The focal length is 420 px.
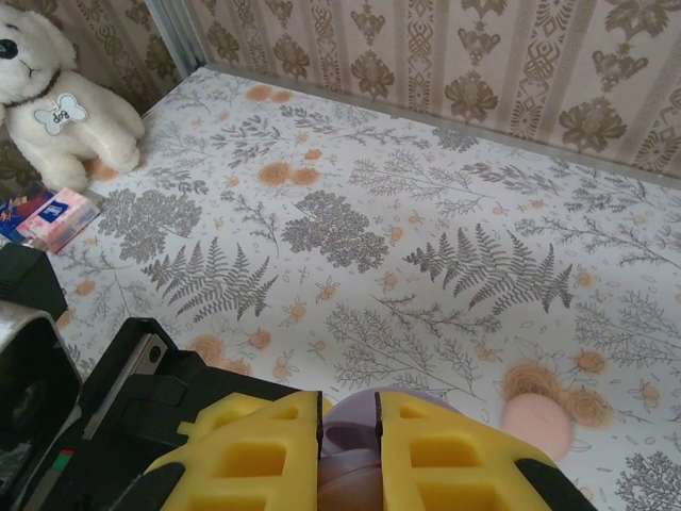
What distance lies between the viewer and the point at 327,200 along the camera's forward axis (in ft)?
1.58

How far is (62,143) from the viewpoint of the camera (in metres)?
0.52

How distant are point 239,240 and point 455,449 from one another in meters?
0.42

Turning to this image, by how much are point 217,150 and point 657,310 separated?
0.52 meters

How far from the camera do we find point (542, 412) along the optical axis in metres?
0.31

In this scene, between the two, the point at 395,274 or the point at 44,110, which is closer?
the point at 395,274

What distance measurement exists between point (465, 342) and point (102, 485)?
0.30 metres

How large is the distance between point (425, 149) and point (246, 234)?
23.9 cm

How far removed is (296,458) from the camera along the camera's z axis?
64mm

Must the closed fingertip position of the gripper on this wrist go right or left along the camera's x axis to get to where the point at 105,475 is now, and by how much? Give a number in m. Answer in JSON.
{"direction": "left", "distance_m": 0.070}

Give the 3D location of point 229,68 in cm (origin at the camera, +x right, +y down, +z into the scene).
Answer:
(-19.4, -31.7, 70.1)

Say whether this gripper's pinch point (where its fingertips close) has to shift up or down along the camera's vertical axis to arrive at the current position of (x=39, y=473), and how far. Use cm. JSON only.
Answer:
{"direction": "down", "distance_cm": 2.4}

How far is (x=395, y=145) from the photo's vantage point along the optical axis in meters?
0.52

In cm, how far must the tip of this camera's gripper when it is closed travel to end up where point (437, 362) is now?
28.3

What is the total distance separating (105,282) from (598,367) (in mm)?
492

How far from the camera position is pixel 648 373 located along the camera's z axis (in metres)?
0.33

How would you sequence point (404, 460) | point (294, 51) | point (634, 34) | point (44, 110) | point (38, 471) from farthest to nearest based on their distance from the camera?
point (294, 51), point (44, 110), point (634, 34), point (38, 471), point (404, 460)

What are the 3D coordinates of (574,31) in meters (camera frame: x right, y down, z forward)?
(0.227, -0.220, 0.405)

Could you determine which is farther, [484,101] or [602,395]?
[484,101]

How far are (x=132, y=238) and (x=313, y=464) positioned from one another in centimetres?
49.5

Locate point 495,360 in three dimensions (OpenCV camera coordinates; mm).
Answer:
(129, 90, 353)

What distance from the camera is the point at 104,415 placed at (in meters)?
0.12

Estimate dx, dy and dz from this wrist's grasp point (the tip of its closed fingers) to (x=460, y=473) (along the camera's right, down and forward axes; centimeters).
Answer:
(1.6, -0.4, -3.4)

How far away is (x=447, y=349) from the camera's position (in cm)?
36.4

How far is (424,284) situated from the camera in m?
0.40

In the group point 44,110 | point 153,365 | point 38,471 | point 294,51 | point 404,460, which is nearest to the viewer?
point 404,460

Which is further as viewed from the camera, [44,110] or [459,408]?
[44,110]
